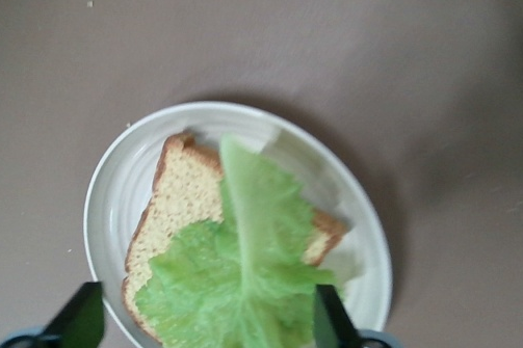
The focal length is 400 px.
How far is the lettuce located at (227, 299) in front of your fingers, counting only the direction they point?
~5.8 centimeters.
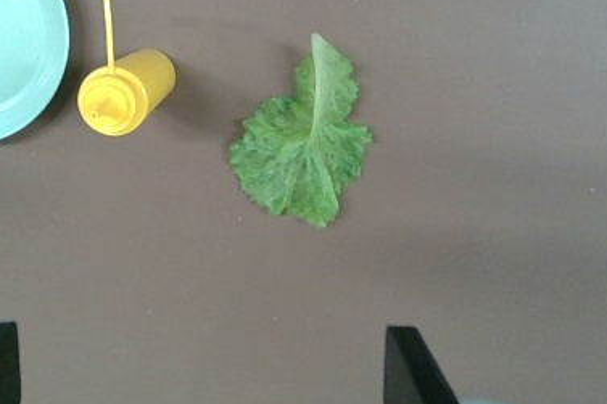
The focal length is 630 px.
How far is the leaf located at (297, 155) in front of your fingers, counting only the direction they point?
~38.5 centimeters.
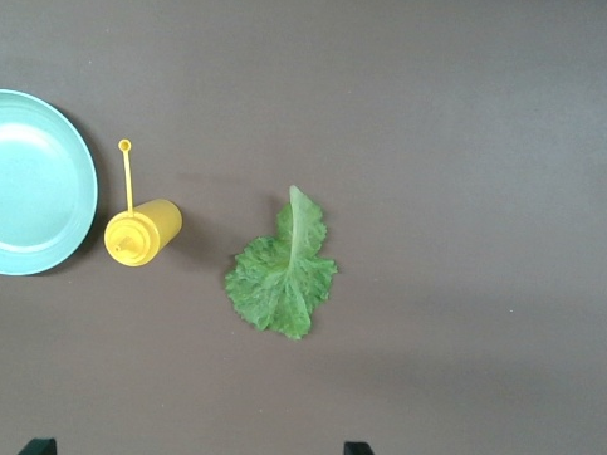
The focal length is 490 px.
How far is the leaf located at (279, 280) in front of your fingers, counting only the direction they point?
~38.1 centimeters.
